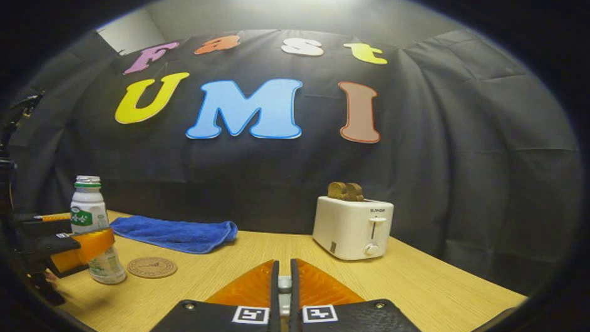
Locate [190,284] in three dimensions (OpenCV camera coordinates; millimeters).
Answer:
(-154, 199, 219)

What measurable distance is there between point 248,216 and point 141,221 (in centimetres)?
32.2

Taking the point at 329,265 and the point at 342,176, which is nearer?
the point at 329,265

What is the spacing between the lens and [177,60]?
2.264ft

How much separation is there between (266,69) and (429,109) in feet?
2.175

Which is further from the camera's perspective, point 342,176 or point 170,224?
point 342,176

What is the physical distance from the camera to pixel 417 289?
0.724 ft

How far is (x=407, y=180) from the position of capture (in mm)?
635

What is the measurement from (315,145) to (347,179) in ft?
0.530

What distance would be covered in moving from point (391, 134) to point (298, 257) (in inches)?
22.55

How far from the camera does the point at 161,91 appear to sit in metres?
0.619

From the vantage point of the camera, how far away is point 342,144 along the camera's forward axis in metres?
0.640

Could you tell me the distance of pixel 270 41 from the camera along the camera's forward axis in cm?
76.6

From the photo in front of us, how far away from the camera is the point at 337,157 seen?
0.632 m

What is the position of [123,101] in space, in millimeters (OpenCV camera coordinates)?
(-707, -352, 570)

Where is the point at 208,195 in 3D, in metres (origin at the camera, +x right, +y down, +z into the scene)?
(-0.268, 0.099, 0.569)

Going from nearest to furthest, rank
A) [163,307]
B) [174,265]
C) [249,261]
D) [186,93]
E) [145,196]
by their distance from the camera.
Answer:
1. [163,307]
2. [174,265]
3. [249,261]
4. [145,196]
5. [186,93]

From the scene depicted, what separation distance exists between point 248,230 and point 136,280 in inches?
16.57

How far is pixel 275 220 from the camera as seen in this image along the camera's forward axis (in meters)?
0.595

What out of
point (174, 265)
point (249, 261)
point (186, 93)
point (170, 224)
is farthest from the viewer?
point (186, 93)

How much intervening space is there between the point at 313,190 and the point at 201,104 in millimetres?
506

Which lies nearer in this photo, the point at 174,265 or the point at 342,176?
the point at 174,265

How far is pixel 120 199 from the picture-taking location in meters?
0.522
